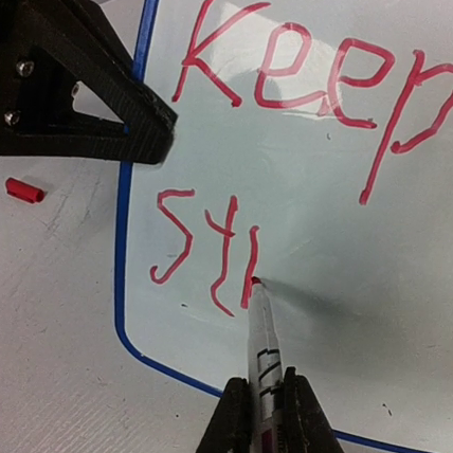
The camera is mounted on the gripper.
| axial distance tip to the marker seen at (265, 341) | 0.7in |
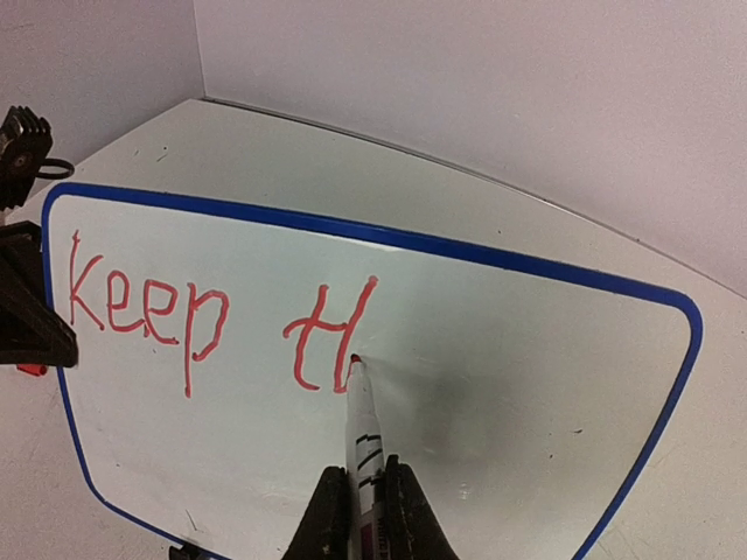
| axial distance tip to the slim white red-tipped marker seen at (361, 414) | 0.9in |
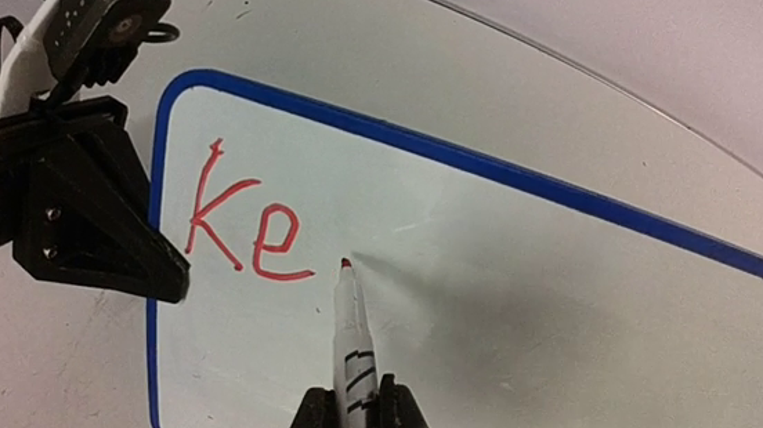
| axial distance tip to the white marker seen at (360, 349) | 0.6in |
